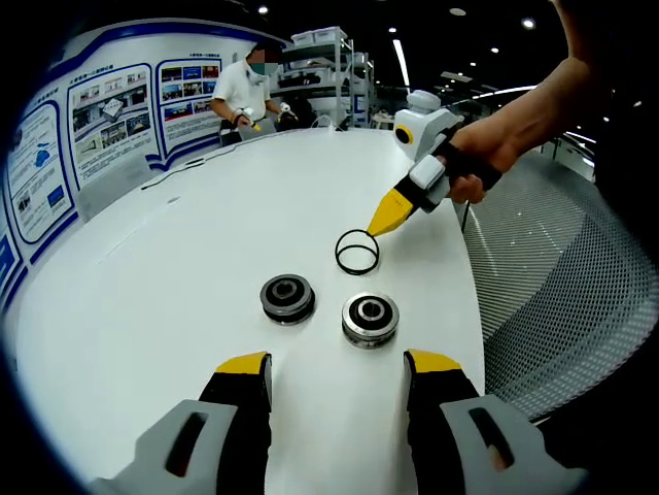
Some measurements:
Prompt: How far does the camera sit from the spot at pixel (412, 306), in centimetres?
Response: I'd say 17.7 centimetres.

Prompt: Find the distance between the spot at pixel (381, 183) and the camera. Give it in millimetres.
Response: That's 422 millimetres.

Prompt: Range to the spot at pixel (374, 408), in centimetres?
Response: Depth: 11.1 centimetres.

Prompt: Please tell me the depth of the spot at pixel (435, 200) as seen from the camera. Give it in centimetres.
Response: Maybe 19.8 centimetres.

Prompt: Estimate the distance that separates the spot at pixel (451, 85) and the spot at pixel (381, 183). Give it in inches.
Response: 254.8 inches

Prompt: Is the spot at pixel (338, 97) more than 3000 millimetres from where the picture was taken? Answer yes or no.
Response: No.

